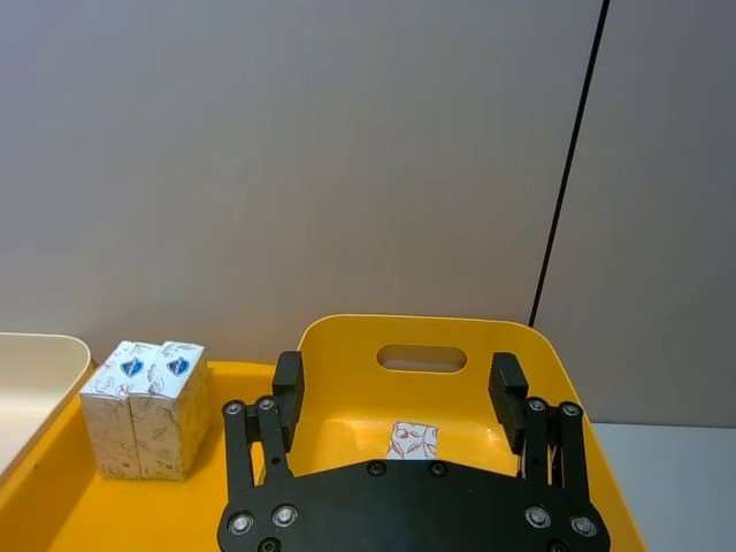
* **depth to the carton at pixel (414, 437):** 34cm
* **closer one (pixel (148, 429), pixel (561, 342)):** pixel (148, 429)
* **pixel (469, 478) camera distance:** 12cm
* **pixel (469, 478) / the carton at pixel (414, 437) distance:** 24cm
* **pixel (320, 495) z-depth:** 12cm
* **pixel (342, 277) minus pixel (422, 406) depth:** -6cm
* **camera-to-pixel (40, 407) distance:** 44cm
